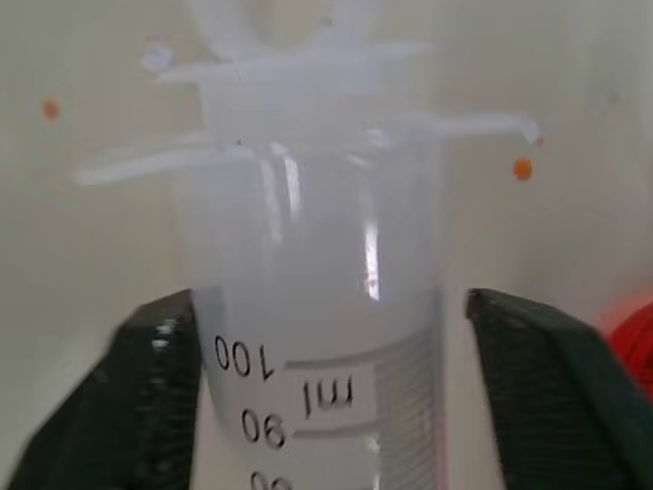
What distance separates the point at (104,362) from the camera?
It's roughly 76 mm from the lens.
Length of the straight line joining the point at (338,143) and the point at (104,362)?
My estimate is 43 mm.
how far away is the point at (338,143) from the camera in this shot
Roughly 84 mm.
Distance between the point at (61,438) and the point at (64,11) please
It comes to 68 mm.
